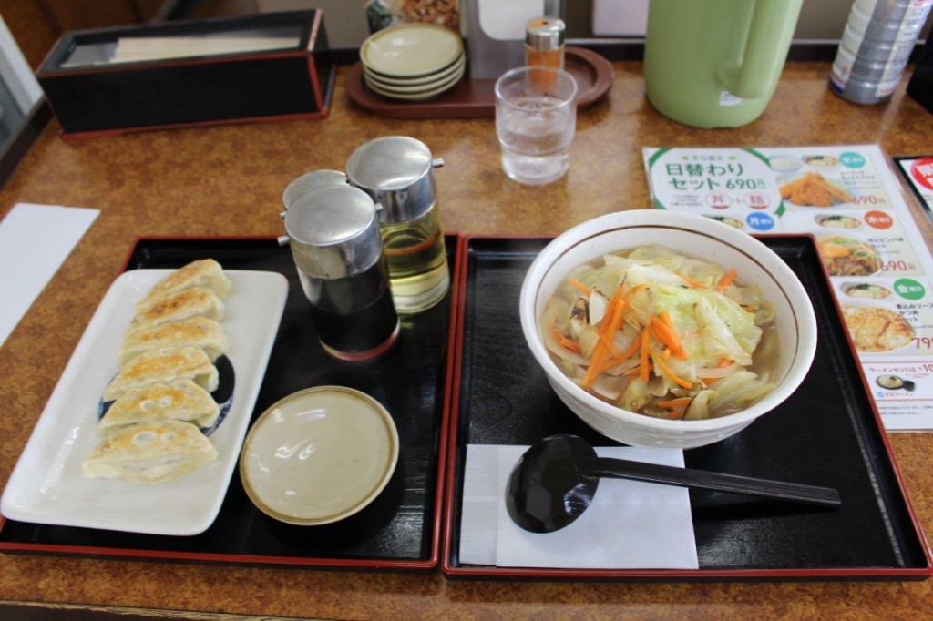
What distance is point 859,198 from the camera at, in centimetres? About 75.3 centimetres.
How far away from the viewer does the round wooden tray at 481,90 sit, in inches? About 34.3 inches.
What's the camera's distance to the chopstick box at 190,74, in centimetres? About 83.6 centimetres.
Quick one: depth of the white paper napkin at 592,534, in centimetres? About 52.4 centimetres.
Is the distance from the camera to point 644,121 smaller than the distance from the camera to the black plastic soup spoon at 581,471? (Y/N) N.
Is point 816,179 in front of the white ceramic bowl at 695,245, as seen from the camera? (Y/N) N.
